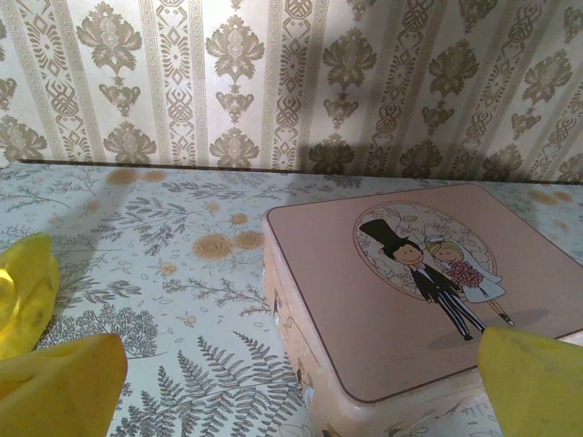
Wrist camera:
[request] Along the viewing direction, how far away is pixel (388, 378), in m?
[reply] 0.200 metres
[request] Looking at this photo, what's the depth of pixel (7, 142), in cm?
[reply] 46.5 centimetres
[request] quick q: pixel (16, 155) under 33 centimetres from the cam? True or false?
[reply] false
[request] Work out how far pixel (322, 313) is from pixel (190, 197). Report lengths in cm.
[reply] 28.1 centimetres
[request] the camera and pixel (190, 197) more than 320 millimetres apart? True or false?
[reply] true
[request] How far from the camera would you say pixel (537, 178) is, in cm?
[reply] 59.3 centimetres
